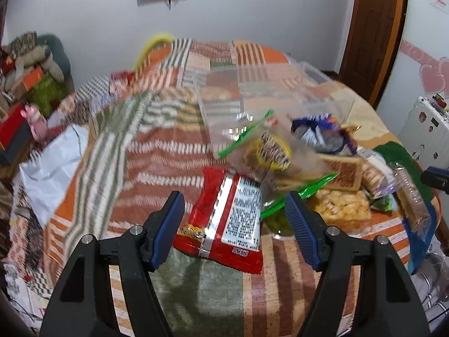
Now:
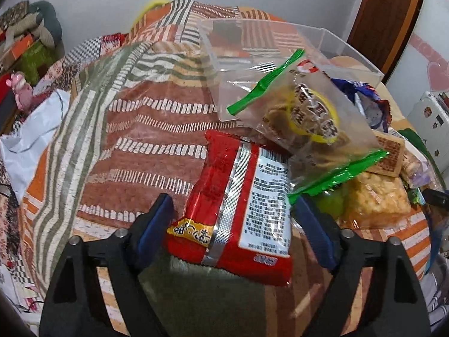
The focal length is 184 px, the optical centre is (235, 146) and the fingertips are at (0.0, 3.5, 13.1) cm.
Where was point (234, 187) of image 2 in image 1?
[220, 204]
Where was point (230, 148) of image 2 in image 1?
[218, 179]
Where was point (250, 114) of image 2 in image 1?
[231, 155]
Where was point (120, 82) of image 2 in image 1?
[135, 127]
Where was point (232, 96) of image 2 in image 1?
[222, 141]
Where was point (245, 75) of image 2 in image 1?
[232, 124]
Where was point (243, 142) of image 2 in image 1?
[228, 174]
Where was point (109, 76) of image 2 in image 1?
[125, 122]
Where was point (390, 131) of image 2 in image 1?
[359, 151]
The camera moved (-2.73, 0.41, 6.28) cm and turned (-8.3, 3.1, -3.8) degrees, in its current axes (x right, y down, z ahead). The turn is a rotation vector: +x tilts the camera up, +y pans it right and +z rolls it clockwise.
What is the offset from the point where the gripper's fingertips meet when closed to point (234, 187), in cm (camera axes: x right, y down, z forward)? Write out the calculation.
In image 1: (220, 204)
Lens distortion: small
With the camera's turn undone = (220, 204) rotated by (8.3, -3.1, 3.8) degrees = (208, 175)
Parallax in x = 208 − 234 = -26 px
Pixels from centre = 208 − 235 = -27 px
Depth = (focal length × move right − pixels from centre × move ahead) / parallax = (184 × (-2.73) − (-27) × 6.28) / (-26) = (-502.32 − (-169.56)) / (-26) = -332.76 / (-26) = 12.8 cm
Right of the camera = (x − centre x) × depth / focal length = (234 − 235) × 12.8 / 184 = -0.1 cm
Down from the camera = (y − centre y) × depth / focal length = (187 − 146) × 12.8 / 184 = 2.9 cm
From the fingertips = (right, down, depth) − fingertips = (-0.1, 2.9, 12.8) − (0.0, 3.5, 13.1) = (-0.1, -0.6, -0.3) cm
Between the fingers? yes
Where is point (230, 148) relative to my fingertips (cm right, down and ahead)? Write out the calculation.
In image 1: (218, 179)
Lens distortion: small
With the camera's turn undone = (218, 179) rotated by (8.3, -3.1, 3.8) degrees = (207, 151)
Parallax in x = 207 − 230 = -23 px
Pixels from centre = 207 − 235 = -28 px
Depth = (focal length × move right − pixels from centre × move ahead) / parallax = (184 × (-2.73) − (-28) × 6.28) / (-23) = (-502.32 − (-175.84)) / (-23) = -326.48 / (-23) = 14.2 cm
Right of the camera = (x − centre x) × depth / focal length = (230 − 235) × 14.2 / 184 = -0.4 cm
Down from the camera = (y − centre y) × depth / focal length = (148 − 146) × 14.2 / 184 = 0.2 cm
From the fingertips = (right, down, depth) − fingertips = (-0.4, 0.2, 14.2) − (0.0, 3.5, 13.1) = (-0.4, -3.3, 1.1) cm
Between the fingers? no
